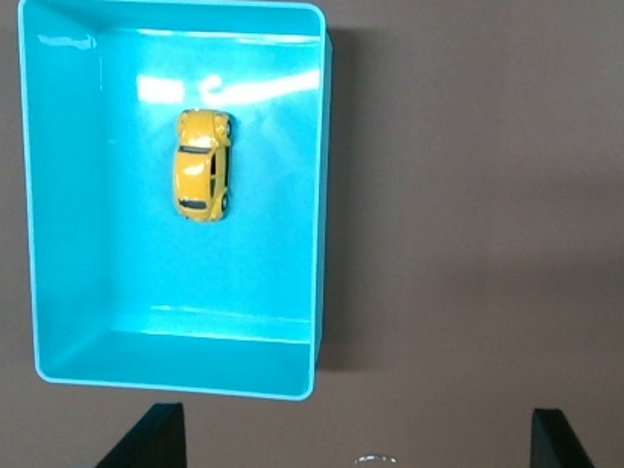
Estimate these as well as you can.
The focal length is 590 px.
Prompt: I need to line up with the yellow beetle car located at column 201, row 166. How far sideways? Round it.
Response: The side offset from the fingertips to the yellow beetle car located at column 201, row 166 works out to 17 cm left.

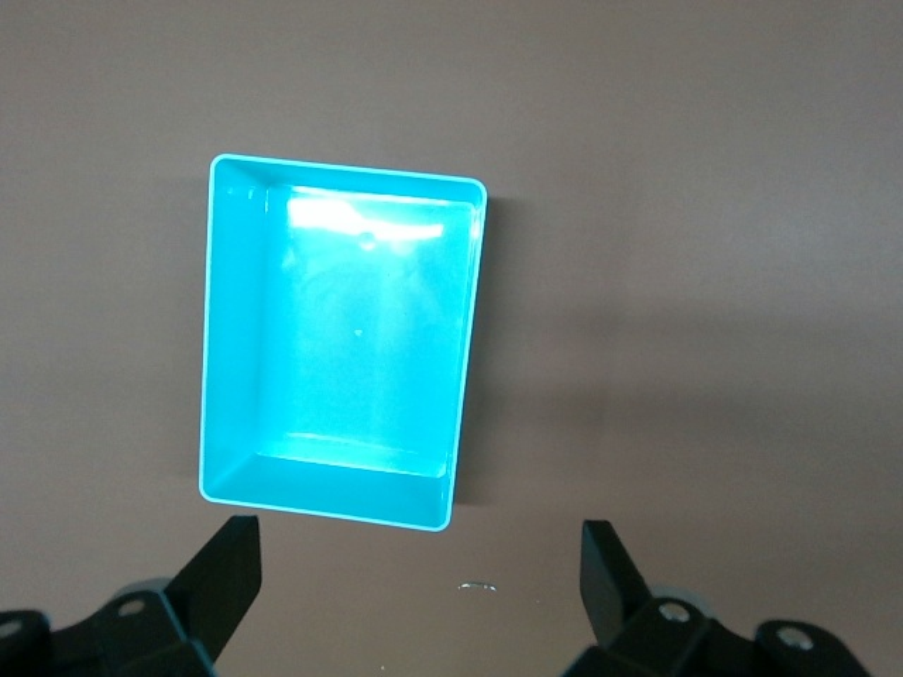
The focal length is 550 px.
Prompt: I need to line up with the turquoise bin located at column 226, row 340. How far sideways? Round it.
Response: The side offset from the fingertips to the turquoise bin located at column 226, row 340 works out to 21 cm left.

